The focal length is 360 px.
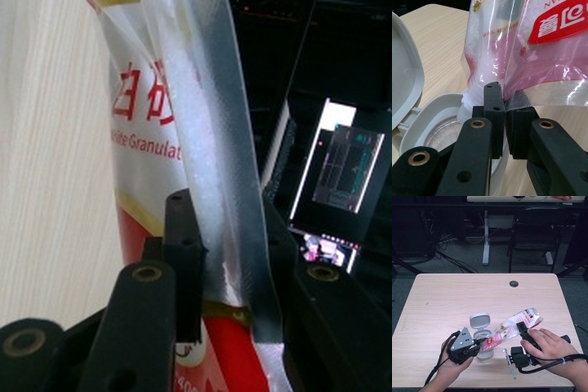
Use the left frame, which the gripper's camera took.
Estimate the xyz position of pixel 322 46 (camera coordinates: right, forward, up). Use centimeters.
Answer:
(55.7, 157.9, 66.0)

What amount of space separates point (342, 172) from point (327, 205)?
0.154 metres

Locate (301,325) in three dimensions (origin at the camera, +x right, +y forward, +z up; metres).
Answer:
(0.021, 0.071, -0.026)

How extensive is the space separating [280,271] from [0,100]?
285mm

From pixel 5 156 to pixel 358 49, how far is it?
165.5 centimetres

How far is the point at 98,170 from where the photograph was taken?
45.4 centimetres

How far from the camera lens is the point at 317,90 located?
152.9cm

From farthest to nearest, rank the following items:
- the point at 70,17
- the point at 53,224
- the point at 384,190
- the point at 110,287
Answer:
the point at 384,190 → the point at 110,287 → the point at 53,224 → the point at 70,17

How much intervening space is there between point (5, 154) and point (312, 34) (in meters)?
1.630

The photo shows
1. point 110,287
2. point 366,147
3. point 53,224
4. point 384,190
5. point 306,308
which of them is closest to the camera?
point 306,308

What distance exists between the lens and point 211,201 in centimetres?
8.3

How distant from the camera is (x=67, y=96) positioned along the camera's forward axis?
0.358m

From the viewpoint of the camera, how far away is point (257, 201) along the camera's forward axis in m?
0.081

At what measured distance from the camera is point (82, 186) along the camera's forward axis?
431 millimetres

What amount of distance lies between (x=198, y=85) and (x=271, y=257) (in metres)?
0.042

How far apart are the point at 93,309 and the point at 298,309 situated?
546 millimetres

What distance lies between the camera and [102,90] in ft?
1.348

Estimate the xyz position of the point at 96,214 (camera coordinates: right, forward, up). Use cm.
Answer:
(-13.6, 48.3, -2.6)

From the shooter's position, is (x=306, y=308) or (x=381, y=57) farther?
(x=381, y=57)

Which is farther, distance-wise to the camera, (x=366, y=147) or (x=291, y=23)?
(x=291, y=23)

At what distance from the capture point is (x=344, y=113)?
1.503 metres

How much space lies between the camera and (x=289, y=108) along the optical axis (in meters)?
1.585

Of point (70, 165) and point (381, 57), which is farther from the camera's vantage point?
point (381, 57)
